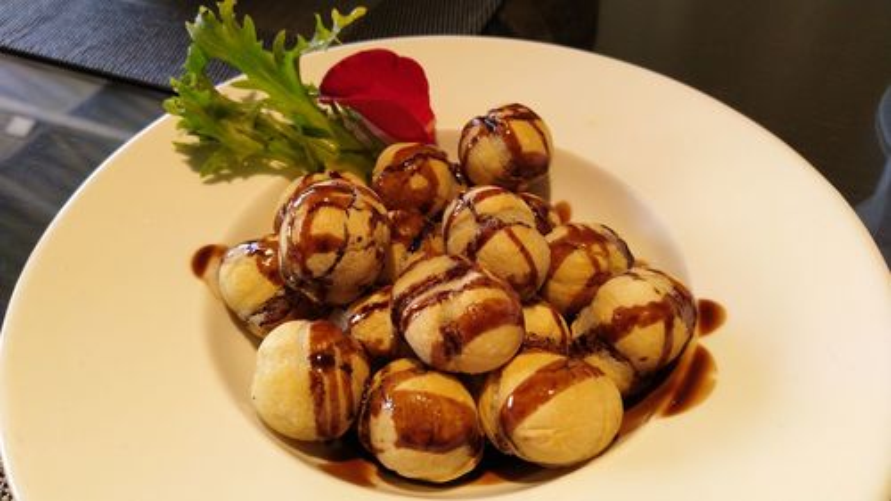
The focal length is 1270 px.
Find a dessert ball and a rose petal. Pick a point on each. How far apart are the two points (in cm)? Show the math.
Dessert ball: at (549, 409), depth ≈ 33.4 cm
Rose petal: at (384, 93), depth ≈ 43.4 cm
Difference across the image ≈ 10.7 cm
Depth difference = 43.4 - 33.4 = 10.0 cm
Distance = √(difference across the image² + depth difference²) = √(10.7² + 10.0²) = 14.6 cm
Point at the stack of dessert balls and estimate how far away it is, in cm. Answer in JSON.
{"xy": [449, 311], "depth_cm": 34.3}
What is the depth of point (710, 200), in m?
0.41
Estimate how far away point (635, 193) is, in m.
0.42
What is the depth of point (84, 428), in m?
0.34
